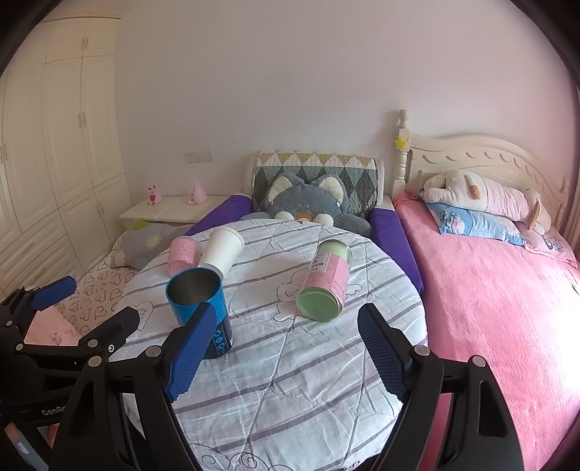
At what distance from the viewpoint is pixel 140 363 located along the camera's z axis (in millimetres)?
63

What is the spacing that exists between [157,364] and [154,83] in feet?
6.306

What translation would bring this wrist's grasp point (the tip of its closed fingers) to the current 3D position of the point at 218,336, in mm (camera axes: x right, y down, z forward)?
(-81, 67, 111)

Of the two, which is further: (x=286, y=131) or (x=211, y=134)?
(x=211, y=134)

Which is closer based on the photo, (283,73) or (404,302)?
(404,302)

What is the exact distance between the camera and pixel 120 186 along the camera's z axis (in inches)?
63.19

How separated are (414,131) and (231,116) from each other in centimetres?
110.1

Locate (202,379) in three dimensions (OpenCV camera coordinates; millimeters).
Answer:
(-102, 162, 229)

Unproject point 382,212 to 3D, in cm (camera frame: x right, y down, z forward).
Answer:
(46.0, -17.2, 98.1)

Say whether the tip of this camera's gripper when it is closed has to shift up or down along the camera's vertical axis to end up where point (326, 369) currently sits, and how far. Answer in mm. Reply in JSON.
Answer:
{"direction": "down", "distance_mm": 110}

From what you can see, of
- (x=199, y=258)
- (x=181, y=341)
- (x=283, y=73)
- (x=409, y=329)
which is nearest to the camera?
(x=181, y=341)

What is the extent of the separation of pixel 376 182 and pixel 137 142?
1.843m

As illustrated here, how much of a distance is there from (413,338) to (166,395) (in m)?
0.316

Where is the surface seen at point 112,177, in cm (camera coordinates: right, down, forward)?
(-155.0, -63.7, 148.9)

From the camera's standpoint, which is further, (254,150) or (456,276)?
(254,150)

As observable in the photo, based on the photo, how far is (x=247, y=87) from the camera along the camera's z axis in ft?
3.526

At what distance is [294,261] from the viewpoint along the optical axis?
17.20 inches

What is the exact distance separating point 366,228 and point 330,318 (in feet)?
2.203

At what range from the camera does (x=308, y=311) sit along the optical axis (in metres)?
0.308

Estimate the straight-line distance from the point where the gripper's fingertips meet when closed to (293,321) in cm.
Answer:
19.7

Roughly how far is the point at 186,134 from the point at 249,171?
2.090ft

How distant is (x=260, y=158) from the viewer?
1.182m

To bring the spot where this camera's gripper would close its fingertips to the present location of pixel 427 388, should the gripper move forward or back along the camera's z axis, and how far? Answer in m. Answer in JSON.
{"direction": "back", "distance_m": 0.078}

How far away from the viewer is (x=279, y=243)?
0.495 metres

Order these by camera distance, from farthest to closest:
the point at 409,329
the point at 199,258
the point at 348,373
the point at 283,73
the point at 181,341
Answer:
the point at 283,73 > the point at 199,258 > the point at 409,329 > the point at 348,373 > the point at 181,341

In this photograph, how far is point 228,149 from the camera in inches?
51.90

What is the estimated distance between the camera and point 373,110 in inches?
38.85
